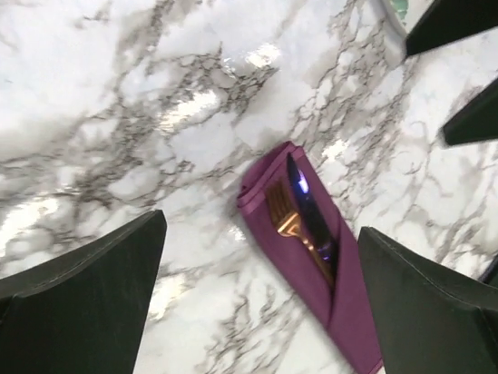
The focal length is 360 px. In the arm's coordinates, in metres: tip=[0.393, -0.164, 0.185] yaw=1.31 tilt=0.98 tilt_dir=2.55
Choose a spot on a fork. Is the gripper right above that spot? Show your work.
Fork: pixel (286, 220)
Spot straight below the gripper: (180, 218)
Gap right in the image ≈ 0.094 m
Gap up in the image ≈ -0.004 m
Image right, in the arm's axes = (cos(yaw), sin(yaw)) = (cos(1.31), sin(1.31)) = (0.258, 0.966)
Image up, in the arm's axes = (-sin(yaw), cos(yaw)) = (-0.966, 0.258)
Move = gap right * image right + gap up * image up = 0.094 * (0.258, 0.966) + (-0.004) * (-0.966, 0.258) = (0.028, 0.090) m
Target = tip + move = (0.393, -0.164) + (0.028, 0.090) = (0.421, -0.074) m
Distance to move = sqrt(0.028^2 + 0.090^2) = 0.094 m
Lined up (within 0.02 m)? 0.094 >= 0.02, so no
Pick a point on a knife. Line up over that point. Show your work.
Knife: pixel (324, 242)
Spot straight below the gripper: (180, 218)
Gap right in the image ≈ 0.133 m
Gap up in the image ≈ -0.027 m
Image right, in the arm's axes = (cos(yaw), sin(yaw)) = (cos(1.31), sin(1.31)) = (0.258, 0.966)
Image up, in the arm's axes = (-sin(yaw), cos(yaw)) = (-0.966, 0.258)
Move = gap right * image right + gap up * image up = 0.133 * (0.258, 0.966) + (-0.027) * (-0.966, 0.258) = (0.060, 0.122) m
Target = tip + move = (0.393, -0.164) + (0.060, 0.122) = (0.453, -0.042) m
Distance to move = sqrt(0.060^2 + 0.122^2) = 0.136 m
Lined up before the move (within 0.02 m)? 0.136 >= 0.02, so no
